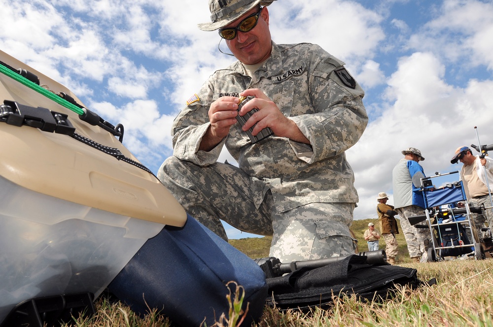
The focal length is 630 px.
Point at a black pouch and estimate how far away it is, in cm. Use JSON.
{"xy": [337, 284], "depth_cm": 137.7}
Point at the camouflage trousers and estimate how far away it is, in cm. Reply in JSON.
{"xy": [264, 219], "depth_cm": 195.4}
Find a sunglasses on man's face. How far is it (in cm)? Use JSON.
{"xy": [240, 26], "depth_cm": 191.5}
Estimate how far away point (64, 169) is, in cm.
110.2
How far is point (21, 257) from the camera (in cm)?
113.7
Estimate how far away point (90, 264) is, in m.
1.219
